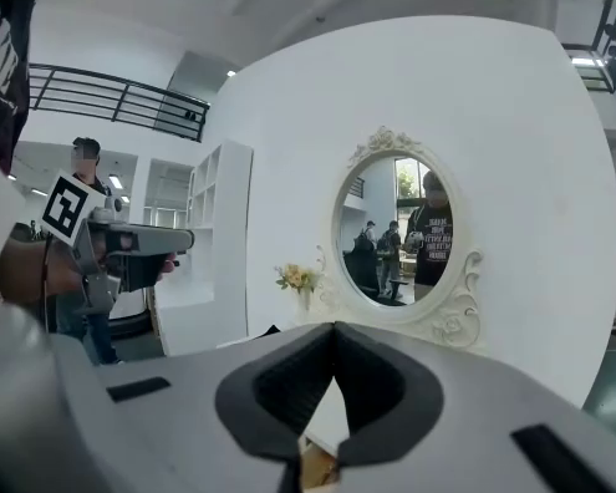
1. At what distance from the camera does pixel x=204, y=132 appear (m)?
2.792 meters
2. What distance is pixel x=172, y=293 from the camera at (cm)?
135.4 centimeters
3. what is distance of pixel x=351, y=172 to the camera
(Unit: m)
0.698 meters
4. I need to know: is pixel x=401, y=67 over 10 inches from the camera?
Yep
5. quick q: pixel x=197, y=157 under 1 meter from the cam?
Nope
